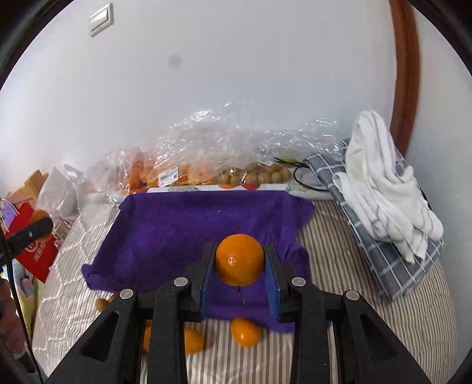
Versus the larger orange seen at (239, 255), is the white towel seen at (387, 201) further right or further left in the image? -> right
Is the larger orange seen at (239, 255) under 1 cm wide? -> Nope.
The white towel seen at (387, 201) is the goal; which way does the larger orange seen at (239, 255) move relative to the camera: farther or closer? -> farther
